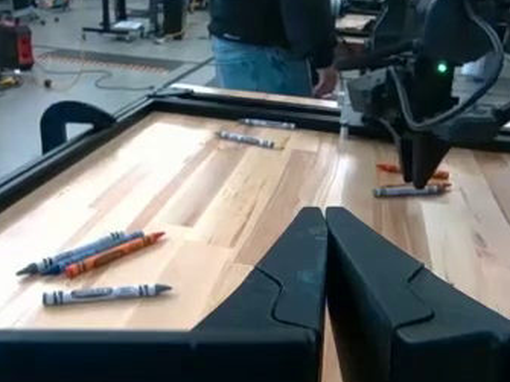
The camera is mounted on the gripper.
If the gripper swept sideways toward the orange crayon at (x=104, y=257), which of its sides, right or left, would the gripper reach first, as seen from the camera? -> right
Should a stitched panorama frame go on the left or right edge to reveal more space on the side of the gripper opposite the blue-grey crayon at (x=148, y=289)? -> right
